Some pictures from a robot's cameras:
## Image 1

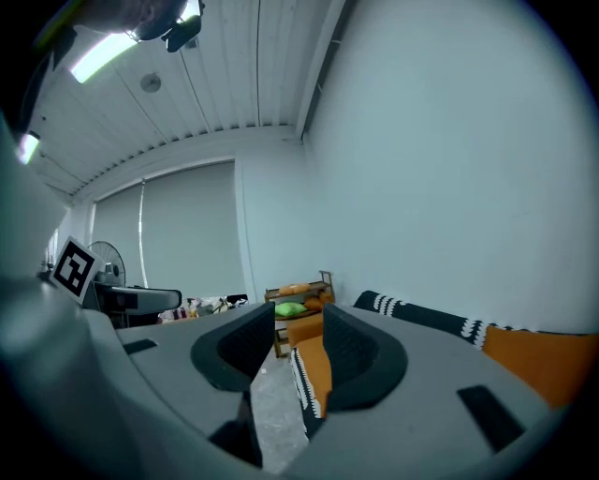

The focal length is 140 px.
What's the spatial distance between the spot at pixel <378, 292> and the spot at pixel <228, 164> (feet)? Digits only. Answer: 7.8
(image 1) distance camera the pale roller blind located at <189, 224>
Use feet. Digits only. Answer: 5.4
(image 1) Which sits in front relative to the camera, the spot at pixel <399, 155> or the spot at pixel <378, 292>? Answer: spot at pixel <399, 155>
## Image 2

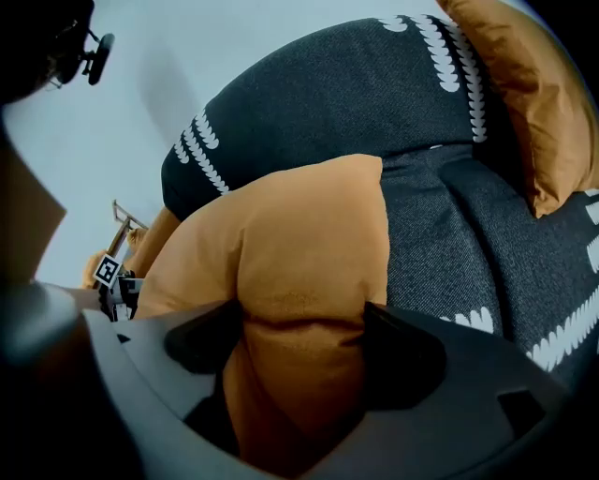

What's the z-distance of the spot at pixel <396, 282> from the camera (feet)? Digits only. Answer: 0.4
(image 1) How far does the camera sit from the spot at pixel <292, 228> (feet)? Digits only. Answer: 5.5
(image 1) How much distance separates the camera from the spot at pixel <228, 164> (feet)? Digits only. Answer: 6.1
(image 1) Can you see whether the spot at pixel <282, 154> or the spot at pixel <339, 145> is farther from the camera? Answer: spot at pixel <282, 154>
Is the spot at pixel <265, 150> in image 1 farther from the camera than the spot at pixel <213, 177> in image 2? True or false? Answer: True
